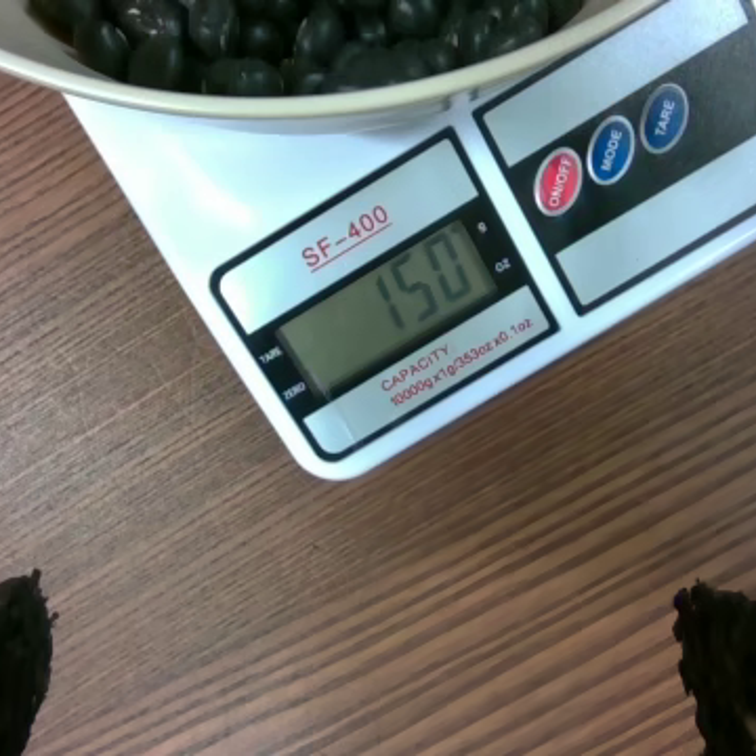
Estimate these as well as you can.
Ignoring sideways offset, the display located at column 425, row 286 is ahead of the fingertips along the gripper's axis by 87 mm.
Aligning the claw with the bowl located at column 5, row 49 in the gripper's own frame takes 43 mm to the left and 72 mm up.
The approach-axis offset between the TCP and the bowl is 17 mm.
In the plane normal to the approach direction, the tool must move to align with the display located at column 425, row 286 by 11 mm to the right and 20 mm up.
